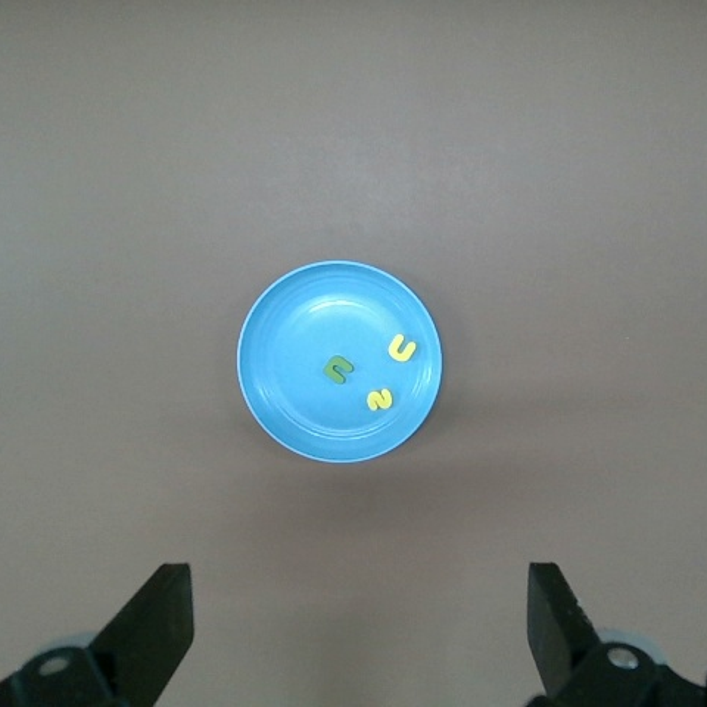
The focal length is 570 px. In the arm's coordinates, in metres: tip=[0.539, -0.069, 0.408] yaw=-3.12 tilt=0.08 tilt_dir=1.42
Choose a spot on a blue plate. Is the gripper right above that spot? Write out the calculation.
Blue plate: at (342, 389)
Going straight down, the gripper lands at: (393, 353)
Error right in the picture ≈ -0.052 m
Error up in the picture ≈ -0.036 m
Picture right, in the arm's axes = (cos(yaw), sin(yaw)) = (cos(-3.12), sin(-3.12)) = (-1.000, -0.022)
Picture up, in the arm's axes = (-sin(yaw), cos(yaw)) = (0.022, -1.000)
Move = error right × picture right + error up × picture up = -0.052 × (-1.000, -0.022) + (-0.036) × (0.022, -1.000) = (0.051, 0.037) m
Target = tip + move = (0.539, -0.069) + (0.051, 0.037) = (0.590, -0.032) m
Distance to move = √(0.051² + 0.037²) = 0.063 m
Lined up (within 0.02 m)? 0.063 ≥ 0.02, so no
